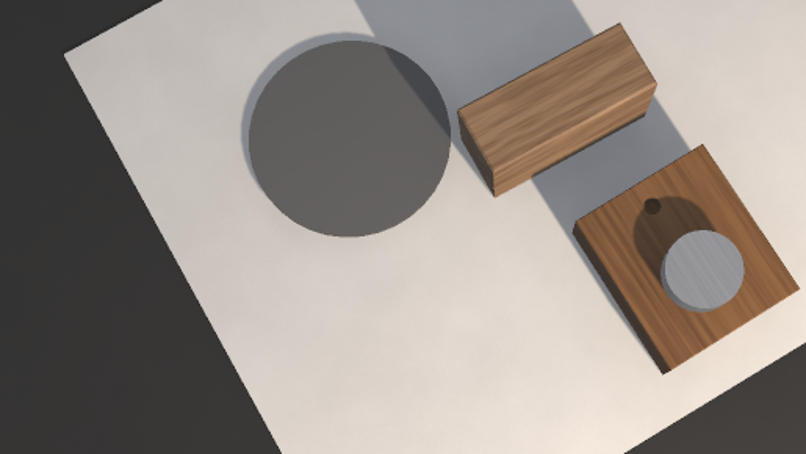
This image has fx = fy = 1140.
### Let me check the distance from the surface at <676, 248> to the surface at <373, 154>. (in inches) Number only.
6

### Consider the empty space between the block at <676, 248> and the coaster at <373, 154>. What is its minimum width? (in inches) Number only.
3

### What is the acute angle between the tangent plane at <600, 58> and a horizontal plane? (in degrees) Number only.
0

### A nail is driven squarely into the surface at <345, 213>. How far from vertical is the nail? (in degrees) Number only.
0

